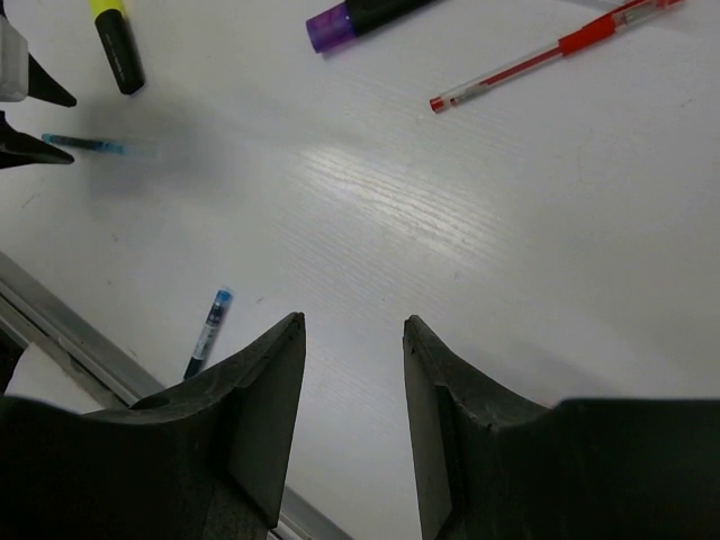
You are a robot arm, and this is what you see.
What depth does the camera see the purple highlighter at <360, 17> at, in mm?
301 mm
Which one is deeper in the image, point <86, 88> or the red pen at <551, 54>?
point <86, 88>
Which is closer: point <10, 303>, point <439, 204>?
point <439, 204>
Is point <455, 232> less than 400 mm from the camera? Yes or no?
yes
